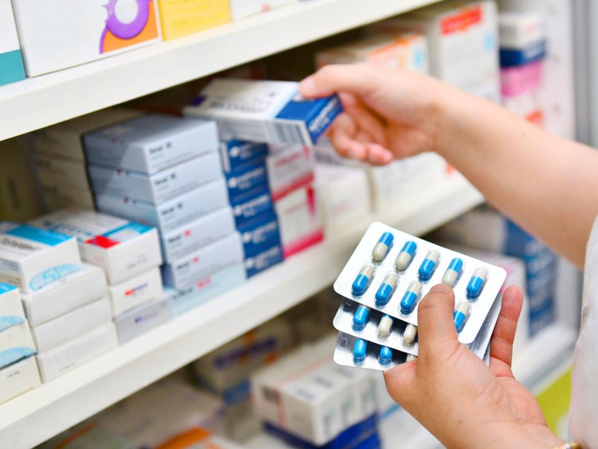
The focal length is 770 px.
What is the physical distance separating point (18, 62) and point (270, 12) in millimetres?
307

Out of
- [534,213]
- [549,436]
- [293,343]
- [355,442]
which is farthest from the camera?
[293,343]

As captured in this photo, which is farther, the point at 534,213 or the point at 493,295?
the point at 534,213

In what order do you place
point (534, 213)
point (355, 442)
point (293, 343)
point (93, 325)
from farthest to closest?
1. point (293, 343)
2. point (355, 442)
3. point (534, 213)
4. point (93, 325)

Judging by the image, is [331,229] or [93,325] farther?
[331,229]

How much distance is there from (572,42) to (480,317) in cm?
83

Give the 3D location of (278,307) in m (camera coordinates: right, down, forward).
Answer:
(-0.02, 0.10, 0.94)

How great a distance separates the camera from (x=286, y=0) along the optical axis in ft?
2.96

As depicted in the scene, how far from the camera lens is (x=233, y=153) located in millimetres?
901

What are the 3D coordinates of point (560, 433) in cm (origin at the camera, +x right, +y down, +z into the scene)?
(53, 42, 154)

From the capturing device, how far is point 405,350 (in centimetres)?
65

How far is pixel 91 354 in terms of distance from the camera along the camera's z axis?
0.80 m

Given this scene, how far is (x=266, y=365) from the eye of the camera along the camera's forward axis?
4.20 feet

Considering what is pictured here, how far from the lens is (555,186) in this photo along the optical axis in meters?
0.92

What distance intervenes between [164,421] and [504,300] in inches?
23.3

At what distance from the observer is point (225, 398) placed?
3.99 feet

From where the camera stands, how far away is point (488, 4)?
121cm

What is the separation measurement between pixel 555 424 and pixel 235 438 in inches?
27.0

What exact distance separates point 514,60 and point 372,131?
1.35 feet

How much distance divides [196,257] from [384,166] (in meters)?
0.30

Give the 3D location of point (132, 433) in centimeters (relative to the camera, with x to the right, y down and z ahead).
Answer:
(-23, 29, 107)

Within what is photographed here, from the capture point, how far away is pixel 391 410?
1229 mm

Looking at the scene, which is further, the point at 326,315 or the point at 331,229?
the point at 326,315
